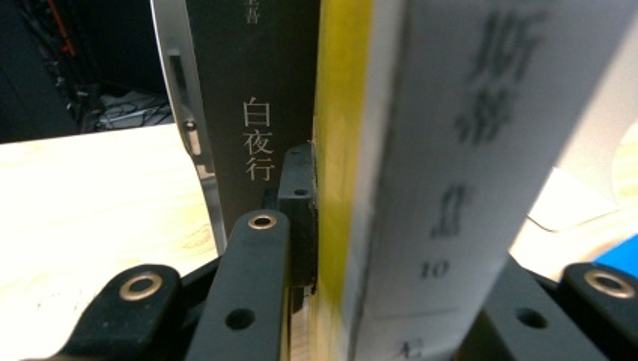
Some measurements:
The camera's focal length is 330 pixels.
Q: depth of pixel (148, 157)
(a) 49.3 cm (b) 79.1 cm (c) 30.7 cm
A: (c) 30.7 cm
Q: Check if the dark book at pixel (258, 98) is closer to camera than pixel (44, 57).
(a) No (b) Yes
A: (b) Yes
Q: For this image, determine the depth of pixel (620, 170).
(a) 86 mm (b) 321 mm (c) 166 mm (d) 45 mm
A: (b) 321 mm
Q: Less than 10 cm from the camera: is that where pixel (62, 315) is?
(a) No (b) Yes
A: (a) No
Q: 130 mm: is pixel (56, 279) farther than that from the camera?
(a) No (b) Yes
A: (b) Yes
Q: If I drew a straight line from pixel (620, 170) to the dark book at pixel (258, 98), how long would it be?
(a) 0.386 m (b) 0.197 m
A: (a) 0.386 m
